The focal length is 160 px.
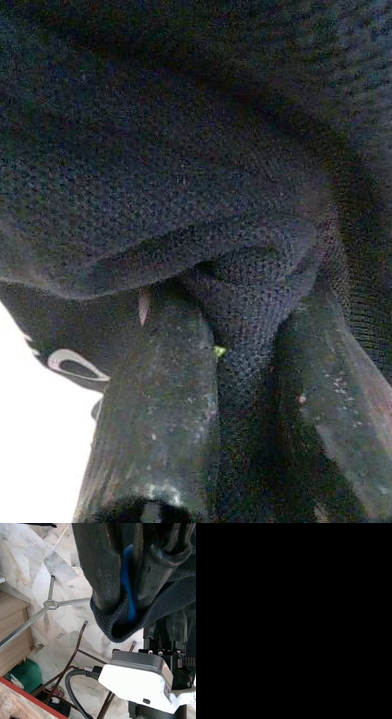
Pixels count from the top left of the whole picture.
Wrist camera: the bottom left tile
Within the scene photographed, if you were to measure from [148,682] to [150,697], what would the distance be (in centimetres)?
1.5

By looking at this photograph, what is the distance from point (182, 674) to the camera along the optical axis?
0.530ft

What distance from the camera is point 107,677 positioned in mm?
133

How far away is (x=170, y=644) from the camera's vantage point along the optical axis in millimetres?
171

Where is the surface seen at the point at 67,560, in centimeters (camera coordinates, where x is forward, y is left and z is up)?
(99.8, 18.0, 36.7)

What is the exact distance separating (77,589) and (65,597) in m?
0.126

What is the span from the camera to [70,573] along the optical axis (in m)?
1.035

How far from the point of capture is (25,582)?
1228 millimetres

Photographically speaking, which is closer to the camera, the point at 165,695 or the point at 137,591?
the point at 137,591

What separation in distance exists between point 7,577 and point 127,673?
55.46 inches

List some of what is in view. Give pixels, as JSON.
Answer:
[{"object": "blue hanger", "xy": [127, 576]}]

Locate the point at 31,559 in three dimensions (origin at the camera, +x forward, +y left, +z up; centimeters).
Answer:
(109.5, 43.2, 40.5)

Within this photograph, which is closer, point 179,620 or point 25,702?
point 179,620

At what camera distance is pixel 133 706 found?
17.8cm

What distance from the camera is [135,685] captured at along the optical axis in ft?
0.393

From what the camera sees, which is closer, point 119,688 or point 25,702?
point 119,688

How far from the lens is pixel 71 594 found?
1.120 metres

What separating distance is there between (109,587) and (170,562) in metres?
0.024
